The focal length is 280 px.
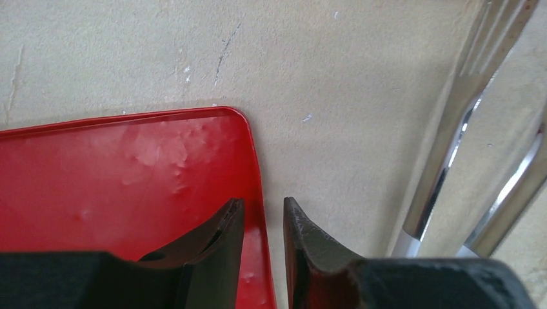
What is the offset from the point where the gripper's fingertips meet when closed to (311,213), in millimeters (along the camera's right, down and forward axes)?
(29, 10, 25)

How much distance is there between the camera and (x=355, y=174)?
171 mm

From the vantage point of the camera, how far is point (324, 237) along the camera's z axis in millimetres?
91

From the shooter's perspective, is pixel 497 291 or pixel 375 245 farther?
pixel 375 245

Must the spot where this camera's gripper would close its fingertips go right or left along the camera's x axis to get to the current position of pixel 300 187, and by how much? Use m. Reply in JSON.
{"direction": "right", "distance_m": 0.022}

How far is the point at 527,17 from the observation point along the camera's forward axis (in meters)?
0.160

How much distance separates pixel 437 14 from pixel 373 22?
0.038 metres

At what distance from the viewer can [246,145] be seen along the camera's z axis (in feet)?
0.531

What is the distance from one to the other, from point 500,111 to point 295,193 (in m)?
0.136

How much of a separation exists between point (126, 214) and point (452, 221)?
0.676ft

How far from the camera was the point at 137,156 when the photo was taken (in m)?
0.159

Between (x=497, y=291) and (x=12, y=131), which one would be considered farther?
(x=12, y=131)

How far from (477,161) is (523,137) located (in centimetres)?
3.3

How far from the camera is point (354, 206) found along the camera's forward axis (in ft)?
0.572

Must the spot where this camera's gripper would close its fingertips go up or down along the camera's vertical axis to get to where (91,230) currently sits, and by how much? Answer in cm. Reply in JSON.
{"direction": "down", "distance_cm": 1.9}

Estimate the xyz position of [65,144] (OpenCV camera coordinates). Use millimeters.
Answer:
(-120, -7, 155)

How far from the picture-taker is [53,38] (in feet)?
0.479

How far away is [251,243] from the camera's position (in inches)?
6.78

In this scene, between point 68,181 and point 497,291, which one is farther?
point 68,181

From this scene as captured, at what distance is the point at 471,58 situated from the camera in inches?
6.38

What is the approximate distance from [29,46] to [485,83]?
0.259 metres

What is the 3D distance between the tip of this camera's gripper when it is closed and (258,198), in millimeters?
20

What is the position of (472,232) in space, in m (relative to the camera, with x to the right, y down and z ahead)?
(0.130, 0.050, 0.183)

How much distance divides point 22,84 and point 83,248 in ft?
0.324

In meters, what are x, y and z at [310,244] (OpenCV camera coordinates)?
(0.010, 0.026, 0.084)
